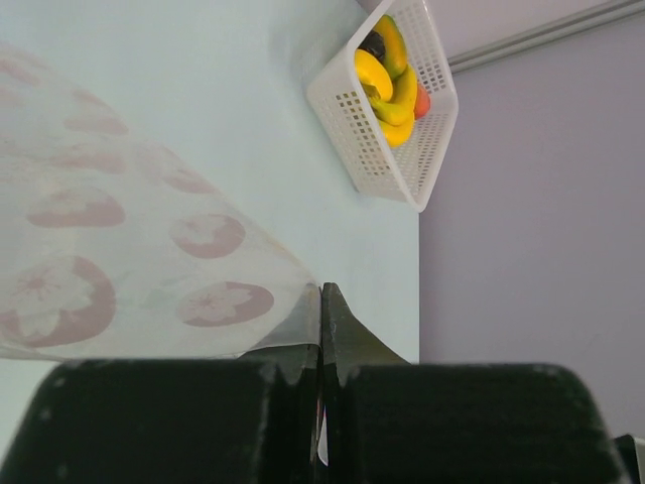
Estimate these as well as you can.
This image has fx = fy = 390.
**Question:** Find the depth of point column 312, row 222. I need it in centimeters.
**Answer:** 54.1

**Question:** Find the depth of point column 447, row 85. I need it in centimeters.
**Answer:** 75.1

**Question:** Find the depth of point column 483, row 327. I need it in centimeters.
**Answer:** 77.2

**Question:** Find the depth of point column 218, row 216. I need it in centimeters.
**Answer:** 42.4

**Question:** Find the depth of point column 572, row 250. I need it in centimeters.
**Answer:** 69.6

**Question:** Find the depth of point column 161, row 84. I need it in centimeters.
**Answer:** 36.9

